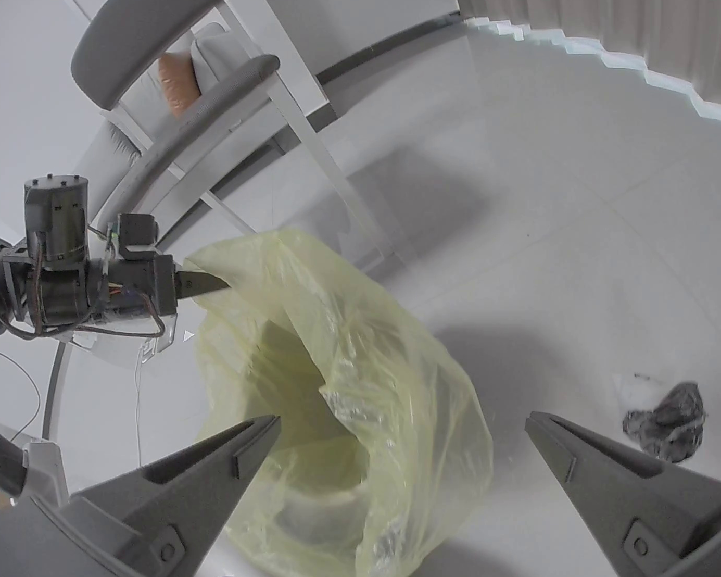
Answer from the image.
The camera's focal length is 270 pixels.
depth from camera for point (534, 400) approx. 341 millimetres
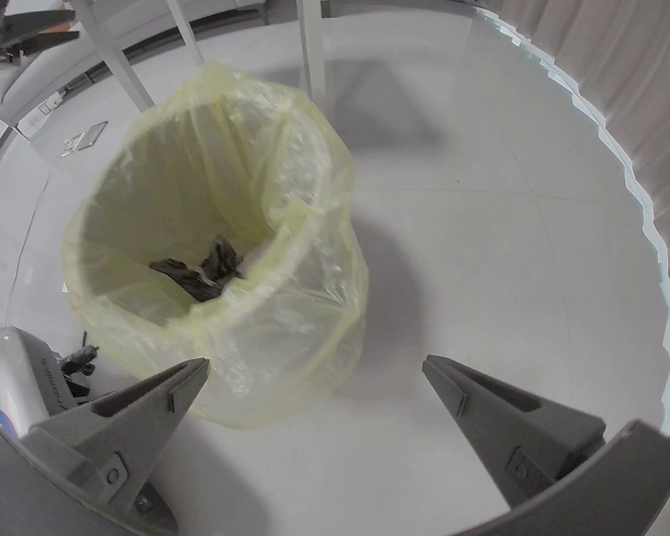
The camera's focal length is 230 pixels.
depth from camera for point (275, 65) approx. 569 millimetres
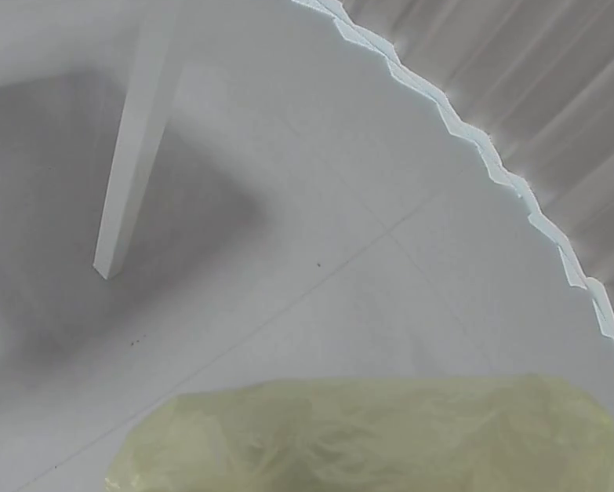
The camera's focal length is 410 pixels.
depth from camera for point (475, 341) approx. 731 millimetres
